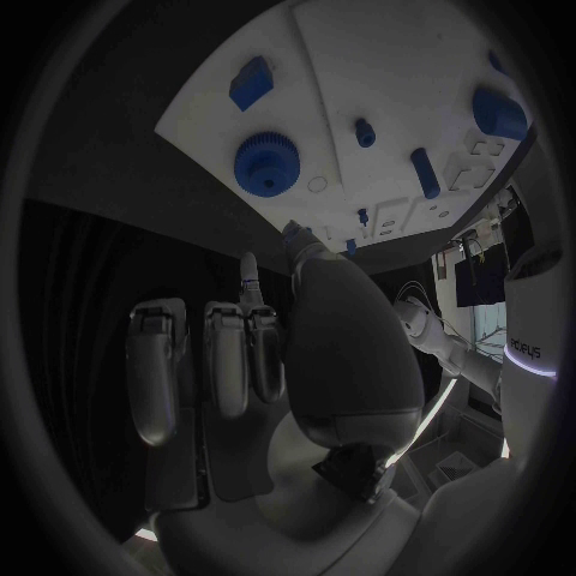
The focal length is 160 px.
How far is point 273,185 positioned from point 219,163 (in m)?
0.053

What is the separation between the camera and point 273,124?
9.8cm

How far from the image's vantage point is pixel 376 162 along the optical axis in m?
0.119

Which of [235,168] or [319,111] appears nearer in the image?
[319,111]

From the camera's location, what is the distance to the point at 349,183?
0.147 m

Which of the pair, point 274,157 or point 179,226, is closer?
point 274,157

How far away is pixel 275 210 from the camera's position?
21.0cm

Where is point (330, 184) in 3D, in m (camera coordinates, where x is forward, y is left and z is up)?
(0.167, -0.054, 0.096)

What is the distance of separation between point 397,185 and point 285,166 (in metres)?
0.154

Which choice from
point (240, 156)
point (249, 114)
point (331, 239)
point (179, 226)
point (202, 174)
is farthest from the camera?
point (331, 239)

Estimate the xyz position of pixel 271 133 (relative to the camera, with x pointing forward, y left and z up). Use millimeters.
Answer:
(103, 9, 95)

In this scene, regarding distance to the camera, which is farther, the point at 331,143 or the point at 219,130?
the point at 331,143

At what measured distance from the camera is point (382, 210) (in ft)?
0.674

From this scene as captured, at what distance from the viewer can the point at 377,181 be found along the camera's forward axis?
14.3cm

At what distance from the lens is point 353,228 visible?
276 mm

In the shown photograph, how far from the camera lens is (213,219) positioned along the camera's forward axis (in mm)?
209

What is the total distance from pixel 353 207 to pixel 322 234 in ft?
0.276

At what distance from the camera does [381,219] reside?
0.228m

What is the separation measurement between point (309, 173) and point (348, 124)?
2.65 inches

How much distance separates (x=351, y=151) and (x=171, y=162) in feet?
0.532

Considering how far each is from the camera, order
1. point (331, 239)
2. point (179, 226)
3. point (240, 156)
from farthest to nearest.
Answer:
point (331, 239)
point (179, 226)
point (240, 156)

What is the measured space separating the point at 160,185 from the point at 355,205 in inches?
9.90

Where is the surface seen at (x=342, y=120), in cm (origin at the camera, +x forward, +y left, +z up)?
(8.5, -4.1, 9.3)
